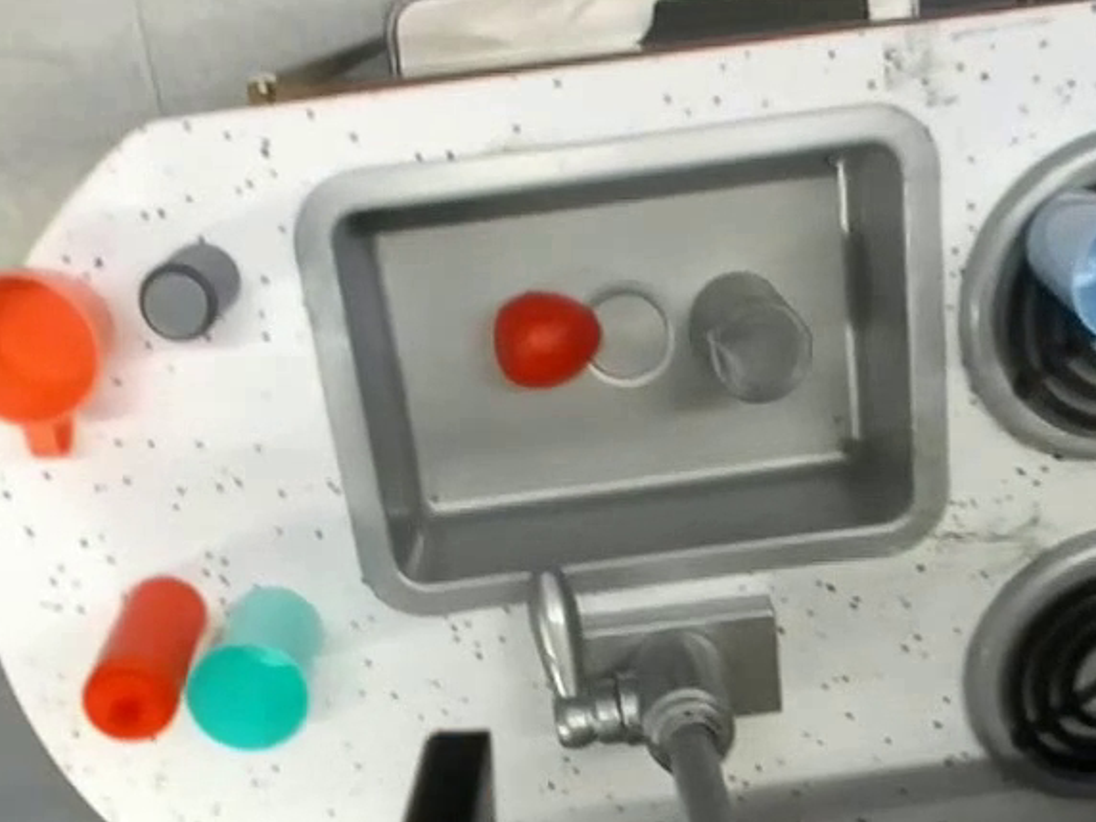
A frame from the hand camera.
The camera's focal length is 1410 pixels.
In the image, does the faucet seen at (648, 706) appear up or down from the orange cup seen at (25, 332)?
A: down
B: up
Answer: A
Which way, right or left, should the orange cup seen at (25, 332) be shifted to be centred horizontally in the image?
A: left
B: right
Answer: B
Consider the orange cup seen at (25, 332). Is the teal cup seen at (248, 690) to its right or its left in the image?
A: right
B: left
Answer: A
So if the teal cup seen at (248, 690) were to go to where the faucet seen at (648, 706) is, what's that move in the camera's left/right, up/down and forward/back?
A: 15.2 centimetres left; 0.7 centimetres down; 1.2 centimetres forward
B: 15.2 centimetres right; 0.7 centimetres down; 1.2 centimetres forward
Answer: B
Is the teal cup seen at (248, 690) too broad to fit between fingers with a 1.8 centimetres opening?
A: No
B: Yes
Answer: B
